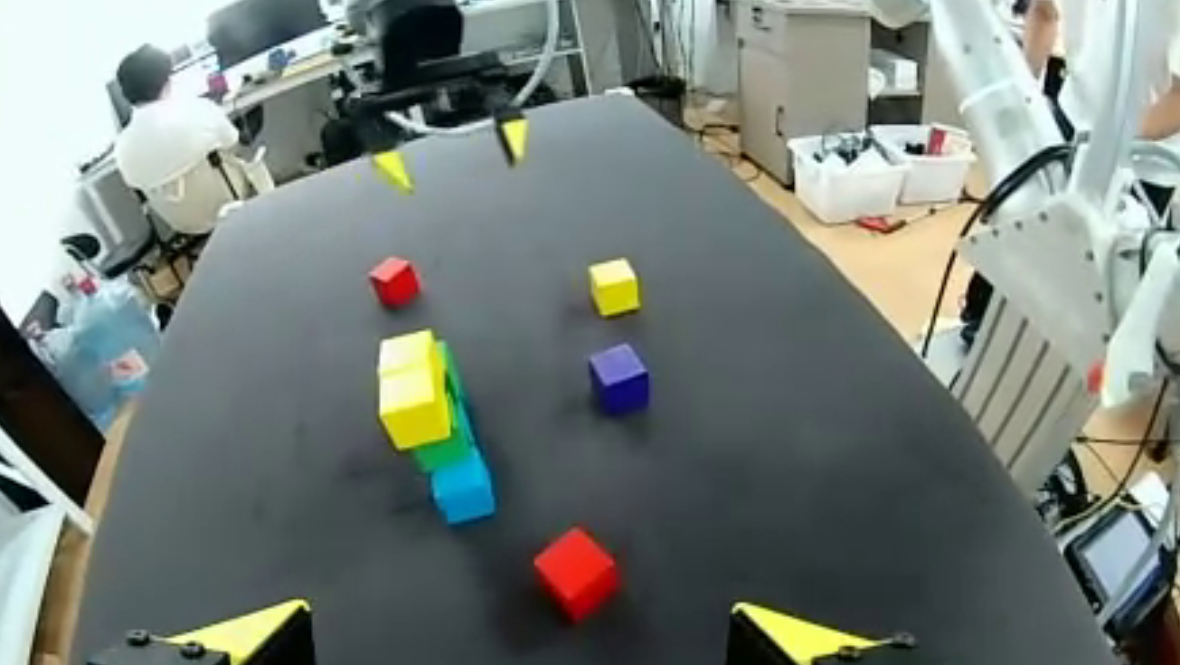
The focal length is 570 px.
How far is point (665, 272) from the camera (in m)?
0.47
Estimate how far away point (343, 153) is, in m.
2.24
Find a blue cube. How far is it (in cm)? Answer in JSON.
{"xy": [465, 498], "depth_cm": 32.6}
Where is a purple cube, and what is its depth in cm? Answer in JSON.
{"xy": [619, 375], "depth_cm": 35.6}
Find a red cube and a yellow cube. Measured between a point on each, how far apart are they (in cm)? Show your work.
Red cube: at (579, 568), depth ≈ 27.4 cm
Yellow cube: at (416, 416), depth ≈ 29.3 cm
Gap across the image ≈ 11.2 cm
Depth gap = 29.3 - 27.4 = 1.9 cm
Distance = sqrt(gap across the image^2 + depth gap^2) = sqrt(11.2^2 + 1.9^2) = 11.4 cm
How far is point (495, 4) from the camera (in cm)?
211.4
